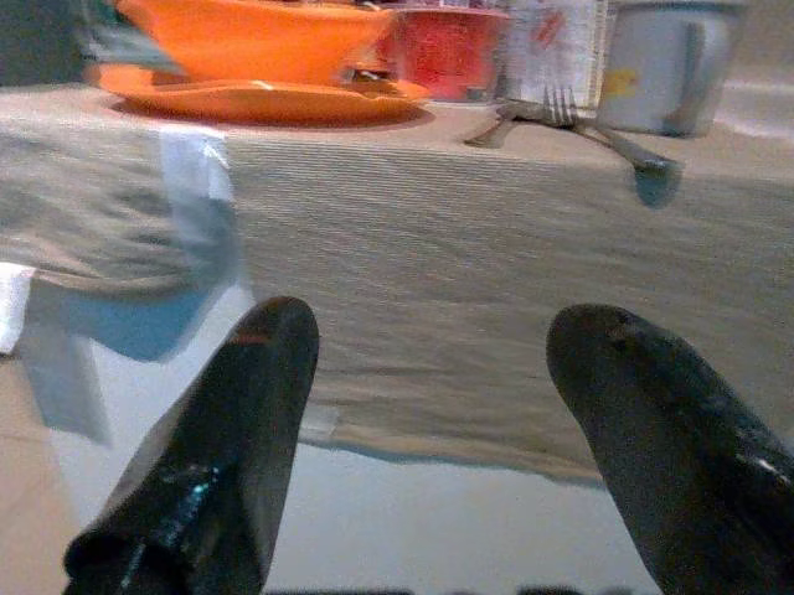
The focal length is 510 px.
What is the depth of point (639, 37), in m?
0.339
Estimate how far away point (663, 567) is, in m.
0.069
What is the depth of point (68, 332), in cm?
34.1
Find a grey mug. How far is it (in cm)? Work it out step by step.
Position in the image: (669, 65)
Edge pixels: (608, 53), (725, 73)
Apparent size = sqrt((725 - 608)^2 + (73 - 53)^2) = 119 px
Physical size ≈ 7.6 cm
Distance from the camera = focal length * physical size / apparent size = 510 * 7.6 / 119 = 32.6 cm
